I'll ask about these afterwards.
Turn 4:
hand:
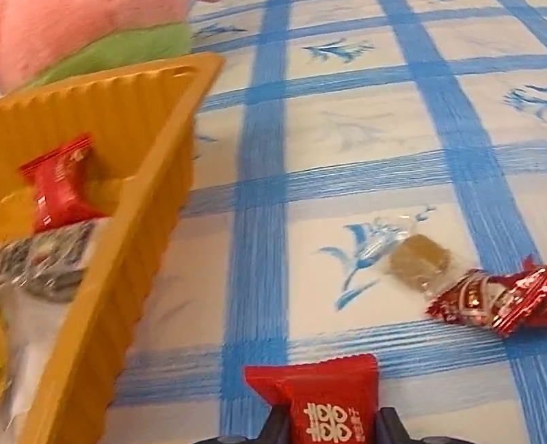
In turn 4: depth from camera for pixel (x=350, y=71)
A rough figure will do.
36 cm.
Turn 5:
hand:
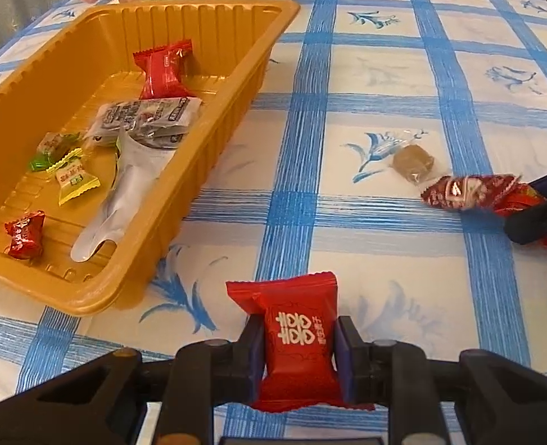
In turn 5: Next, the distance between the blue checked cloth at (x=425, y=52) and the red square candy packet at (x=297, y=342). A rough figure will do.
32 cm.
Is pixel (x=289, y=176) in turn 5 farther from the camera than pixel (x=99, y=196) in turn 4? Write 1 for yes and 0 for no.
0
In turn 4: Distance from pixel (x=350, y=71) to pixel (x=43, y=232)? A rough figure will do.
23 cm.
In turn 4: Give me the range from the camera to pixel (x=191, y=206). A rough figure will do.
28 cm.
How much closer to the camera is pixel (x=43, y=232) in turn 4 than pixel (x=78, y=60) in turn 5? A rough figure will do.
6 cm.
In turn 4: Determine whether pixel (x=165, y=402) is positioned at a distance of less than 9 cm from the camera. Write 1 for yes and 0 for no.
0
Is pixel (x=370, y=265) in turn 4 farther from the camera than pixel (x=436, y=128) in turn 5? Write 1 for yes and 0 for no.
0
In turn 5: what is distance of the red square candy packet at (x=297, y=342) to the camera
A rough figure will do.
14 cm.
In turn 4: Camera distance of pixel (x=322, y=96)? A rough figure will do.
34 cm.
